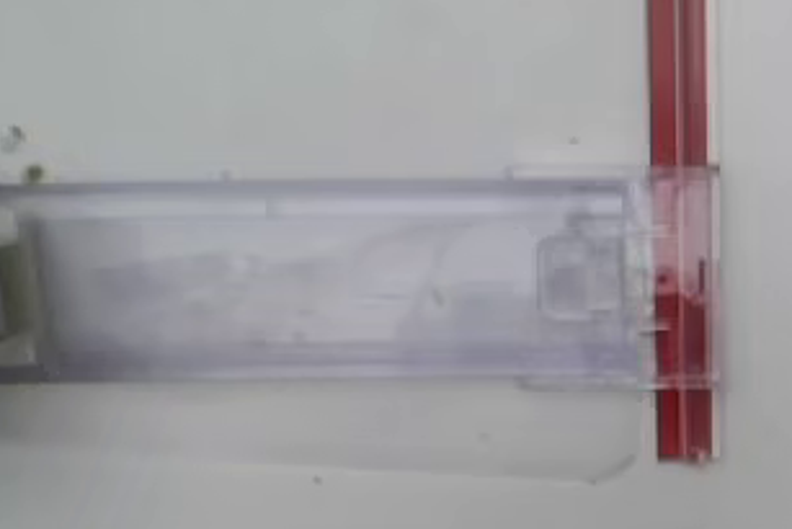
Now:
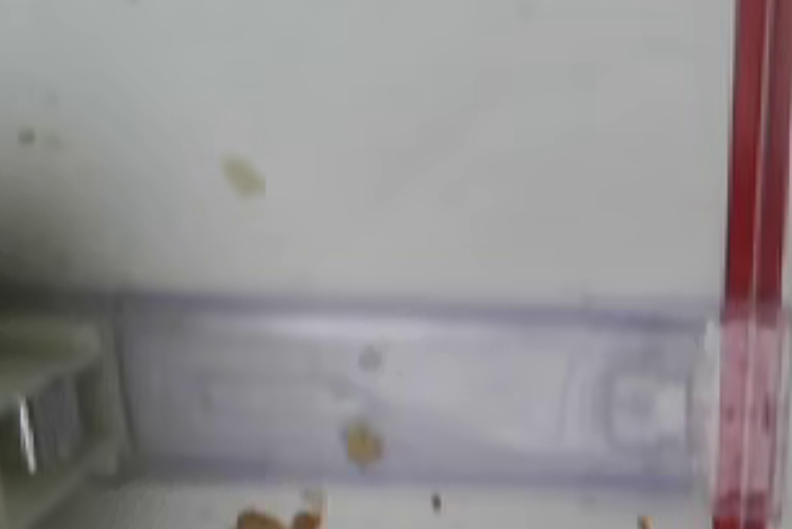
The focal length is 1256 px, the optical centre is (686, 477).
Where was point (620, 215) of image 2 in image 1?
out of view
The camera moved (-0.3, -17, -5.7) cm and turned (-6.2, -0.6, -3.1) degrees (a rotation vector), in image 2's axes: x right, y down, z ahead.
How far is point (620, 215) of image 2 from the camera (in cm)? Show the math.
Match in image 1: out of view, so can't triangulate
Depth ≈ 21.6 cm
